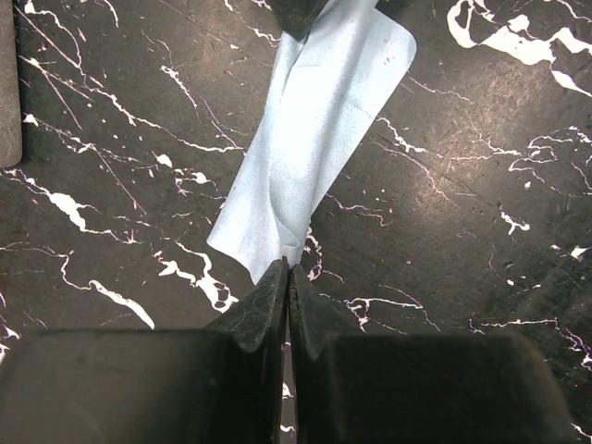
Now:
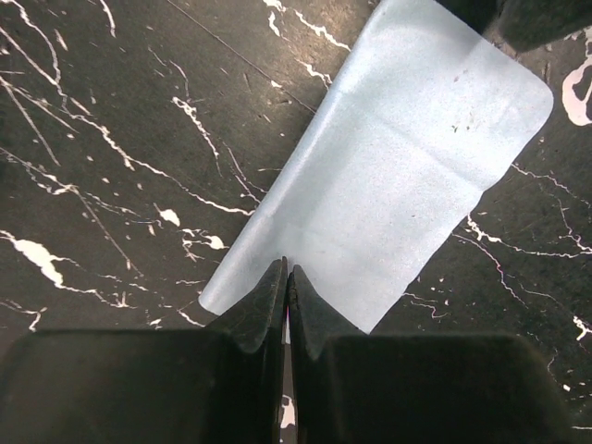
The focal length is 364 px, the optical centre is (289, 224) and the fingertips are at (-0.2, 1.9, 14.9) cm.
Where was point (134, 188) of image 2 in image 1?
[137, 140]
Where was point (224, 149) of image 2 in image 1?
[201, 101]
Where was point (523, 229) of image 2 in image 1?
[441, 138]
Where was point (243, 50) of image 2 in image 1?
[208, 25]
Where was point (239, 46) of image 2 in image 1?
[205, 22]
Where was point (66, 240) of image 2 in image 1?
[87, 189]
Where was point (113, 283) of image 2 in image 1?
[124, 222]
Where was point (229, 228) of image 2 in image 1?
[210, 165]
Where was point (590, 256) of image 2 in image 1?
[502, 156]
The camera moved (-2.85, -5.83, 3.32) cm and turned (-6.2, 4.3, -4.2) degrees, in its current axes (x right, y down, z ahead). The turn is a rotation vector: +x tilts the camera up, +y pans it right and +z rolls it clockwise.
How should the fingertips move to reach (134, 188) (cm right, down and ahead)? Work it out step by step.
Same point in image 1: (137, 140)
Lens distortion: small
Corrected for the turn = (137, 140) rotated by (6.2, -4.3, 4.2) degrees = (107, 81)
Shift in y = 81 - 188 = -107 px
Pixels from centre = 81 - 224 = -143 px
Depth = (focal length · move down - pixels from centre · move ahead) / shift = (364 · (-5.83) - (-143) · 3.32) / (-107) = (-2122.12 - (-474.76)) / (-107) = -1647.36 / (-107) = 15.4 cm
Right of the camera = (x - centre x) · depth / focal length = (134 - 289) · 15.4 / 364 = -6.6 cm
Down from the camera = (y - centre y) · depth / focal length = (188 - 224) · 15.4 / 364 = -1.5 cm
Offset = (right, down, depth) - fingertips = (-6.6, -1.5, 15.4) - (-0.2, 1.9, 14.9) = (-6.4, -3.4, 0.5) cm
If I closed now, would that point be between the fingertips? no
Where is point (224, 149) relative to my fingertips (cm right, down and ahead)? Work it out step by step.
Same point in image 1: (201, 101)
Lens distortion: small
Corrected for the turn = (201, 101) rotated by (6.2, -4.3, 4.2) degrees = (178, 44)
Shift in y = 44 - 149 = -105 px
Pixels from centre = 44 - 224 = -180 px
Depth = (focal length · move down - pixels from centre · move ahead) / shift = (364 · (-5.83) - (-180) · 3.32) / (-105) = (-2122.12 - (-597.6)) / (-105) = -1524.52 / (-105) = 14.5 cm
Right of the camera = (x - centre x) · depth / focal length = (224 - 289) · 14.5 / 364 = -2.6 cm
Down from the camera = (y - centre y) · depth / focal length = (149 - 224) · 14.5 / 364 = -3.0 cm
Offset = (right, down, depth) - fingertips = (-2.6, -3.0, 14.5) - (-0.2, 1.9, 14.9) = (-2.4, -4.9, -0.4) cm
If I closed now, would that point be between the fingertips? no
